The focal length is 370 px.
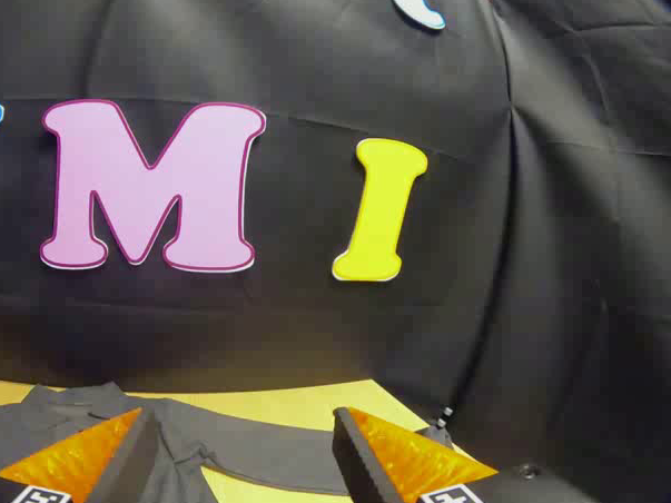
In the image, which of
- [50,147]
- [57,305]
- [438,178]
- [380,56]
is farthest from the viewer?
[438,178]

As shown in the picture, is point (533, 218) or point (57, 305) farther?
point (533, 218)

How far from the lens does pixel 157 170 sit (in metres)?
0.49

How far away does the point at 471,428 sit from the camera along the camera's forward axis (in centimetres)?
82.7

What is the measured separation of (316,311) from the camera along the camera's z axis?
28.05 inches

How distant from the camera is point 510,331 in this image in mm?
840

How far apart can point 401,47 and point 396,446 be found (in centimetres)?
83.2

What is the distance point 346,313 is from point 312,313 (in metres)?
0.08

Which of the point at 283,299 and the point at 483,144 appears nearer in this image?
the point at 283,299

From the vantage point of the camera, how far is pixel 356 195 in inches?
27.06

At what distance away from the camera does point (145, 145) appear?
477 mm

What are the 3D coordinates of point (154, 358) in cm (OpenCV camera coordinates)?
(-34.2, 24.0, 59.7)

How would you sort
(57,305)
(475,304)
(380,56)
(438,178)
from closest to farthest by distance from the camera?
(57,305)
(380,56)
(438,178)
(475,304)

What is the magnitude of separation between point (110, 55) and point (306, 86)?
0.35m

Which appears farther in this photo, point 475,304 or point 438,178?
point 475,304

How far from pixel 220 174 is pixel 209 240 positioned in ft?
0.42

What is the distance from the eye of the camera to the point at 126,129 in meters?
0.45

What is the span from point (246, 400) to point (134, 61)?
77.1cm

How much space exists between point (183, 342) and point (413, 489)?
0.62 meters

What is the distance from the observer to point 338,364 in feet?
2.58

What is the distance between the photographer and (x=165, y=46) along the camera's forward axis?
0.45 metres

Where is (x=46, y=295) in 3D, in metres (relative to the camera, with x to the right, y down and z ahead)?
(-0.486, 0.085, 0.457)

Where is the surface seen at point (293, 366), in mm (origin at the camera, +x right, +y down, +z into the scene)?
(-83, 283, 734)
